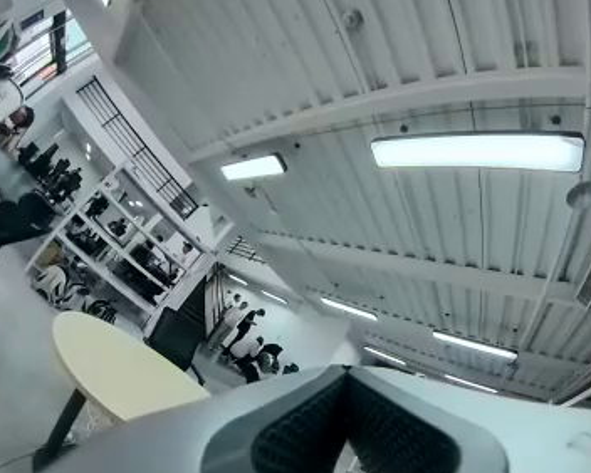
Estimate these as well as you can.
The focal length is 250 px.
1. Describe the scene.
This is a tilted view of a large indoor space with a pale ribbed ceiling. A round-edged pale yellow table and a dark chair are on the left, with several people gathered in the background. Dark gripper fingers show at the bottom edge.
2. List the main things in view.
Ceiling lights, yellow table, dark chair, people, white frame, black railing, gripper fingers
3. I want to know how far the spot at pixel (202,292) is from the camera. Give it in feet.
26 ft
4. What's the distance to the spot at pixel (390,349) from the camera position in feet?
19 ft
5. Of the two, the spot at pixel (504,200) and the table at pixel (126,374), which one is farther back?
the spot at pixel (504,200)
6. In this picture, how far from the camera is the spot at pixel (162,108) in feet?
12 ft
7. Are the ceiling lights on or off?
They are on.
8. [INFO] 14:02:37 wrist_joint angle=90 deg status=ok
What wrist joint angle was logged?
90 deg
